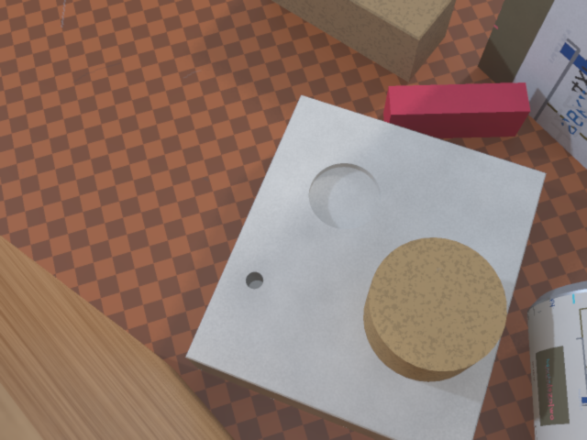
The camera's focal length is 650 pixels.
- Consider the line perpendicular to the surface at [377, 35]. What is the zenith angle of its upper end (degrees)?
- 90°
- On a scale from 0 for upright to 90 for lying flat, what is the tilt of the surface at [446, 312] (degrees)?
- 90°
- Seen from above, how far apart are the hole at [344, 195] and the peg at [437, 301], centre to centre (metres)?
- 0.060 m
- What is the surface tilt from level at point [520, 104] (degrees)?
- 0°
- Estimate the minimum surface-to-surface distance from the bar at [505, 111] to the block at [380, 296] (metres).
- 0.008 m
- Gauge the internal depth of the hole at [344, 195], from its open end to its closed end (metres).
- 0.004 m
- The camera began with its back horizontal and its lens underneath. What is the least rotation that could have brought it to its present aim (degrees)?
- 21°
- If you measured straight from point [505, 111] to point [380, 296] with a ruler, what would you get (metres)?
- 0.117 m
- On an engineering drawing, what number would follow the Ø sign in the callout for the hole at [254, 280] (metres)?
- 0.007 m
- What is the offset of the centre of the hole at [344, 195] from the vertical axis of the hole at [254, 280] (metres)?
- 0.051 m
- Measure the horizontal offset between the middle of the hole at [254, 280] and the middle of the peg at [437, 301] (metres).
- 0.068 m
